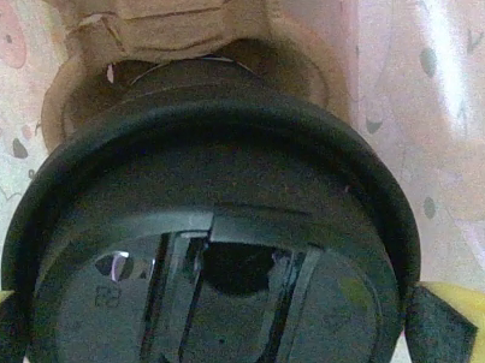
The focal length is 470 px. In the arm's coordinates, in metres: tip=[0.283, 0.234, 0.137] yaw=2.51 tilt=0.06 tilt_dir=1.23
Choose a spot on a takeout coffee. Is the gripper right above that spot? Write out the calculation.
Takeout coffee: pixel (203, 155)
Spot straight below the gripper: (215, 309)
Gap right in the picture ≈ -0.001 m
Gap up in the picture ≈ 0.030 m
Picture right, in the arm's axes = (cos(yaw), sin(yaw)) = (cos(2.51), sin(2.51)) = (-0.807, 0.590)
Picture up, in the arm's axes = (-sin(yaw), cos(yaw)) = (-0.590, -0.807)
Move = gap right × picture right + gap up × picture up = -0.001 × (-0.807, 0.590) + 0.030 × (-0.590, -0.807) = (-0.017, -0.025) m
Target = tip + move = (0.283, 0.234) + (-0.017, -0.025) = (0.266, 0.209) m
Length of the move = √((-0.017)² + (-0.025)²) = 0.030 m
Lined up (within 0.02 m)? 0.030 ≥ 0.02, so no
